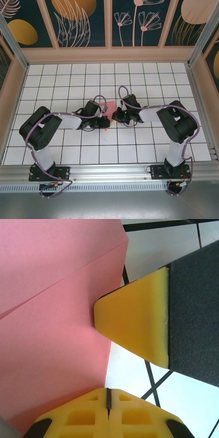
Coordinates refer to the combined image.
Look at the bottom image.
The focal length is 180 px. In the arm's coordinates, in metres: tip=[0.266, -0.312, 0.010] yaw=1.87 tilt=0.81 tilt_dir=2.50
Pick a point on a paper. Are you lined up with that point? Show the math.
Paper: at (37, 312)
Where the gripper would land if lowered straight down: (104, 396)
Gap right in the picture ≈ -0.034 m
Gap up in the picture ≈ 0.042 m
Picture right, in the arm's axes = (cos(yaw), sin(yaw)) = (cos(1.87), sin(1.87)) = (-0.295, 0.956)
Picture up, in the arm's axes = (-sin(yaw), cos(yaw)) = (-0.956, -0.295)
Move = gap right × picture right + gap up × picture up = -0.034 × (-0.295, 0.956) + 0.042 × (-0.956, -0.295) = (-0.030, -0.045) m
New position = tip + move = (0.266, -0.312) + (-0.030, -0.045) = (0.236, -0.357) m
Distance to move = √((-0.030)² + (-0.045)²) = 0.054 m
Lined up (within 0.02 m)? 0.054 ≥ 0.02, so no
